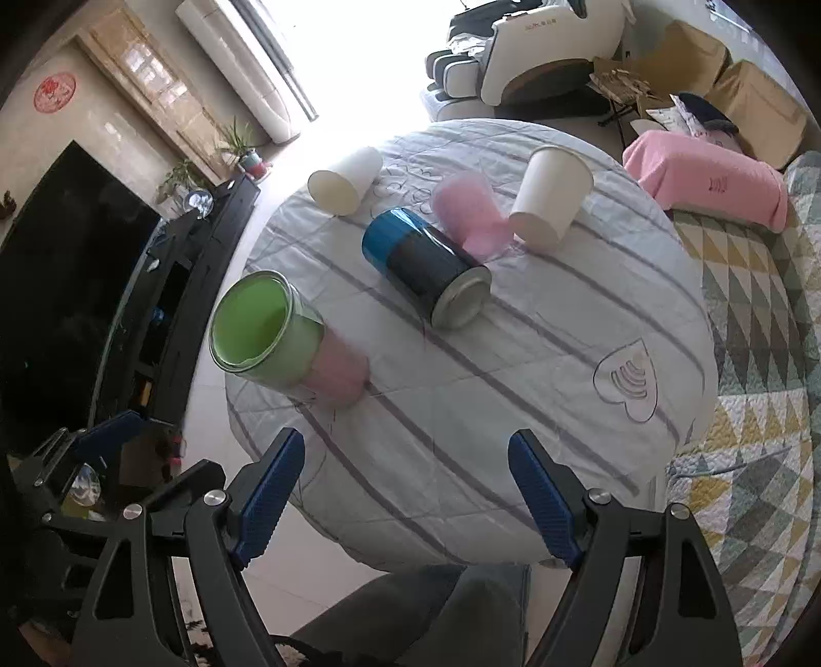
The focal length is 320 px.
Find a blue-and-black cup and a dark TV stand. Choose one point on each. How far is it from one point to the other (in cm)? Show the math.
Blue-and-black cup: pixel (426, 266), depth ≈ 23.3 cm
Dark TV stand: pixel (169, 308), depth ≈ 127.8 cm
Gap across the image ≈ 122.7 cm
Depth gap = 127.8 − 23.3 = 104.5 cm
Straight-line distance = √(gap across the image² + depth gap²) = √(122.7² + 104.5²) = 161.2 cm
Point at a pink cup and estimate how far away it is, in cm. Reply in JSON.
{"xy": [469, 215], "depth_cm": 25.1}
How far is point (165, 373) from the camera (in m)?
1.18
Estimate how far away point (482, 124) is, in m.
0.37
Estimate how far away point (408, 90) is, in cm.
187.3
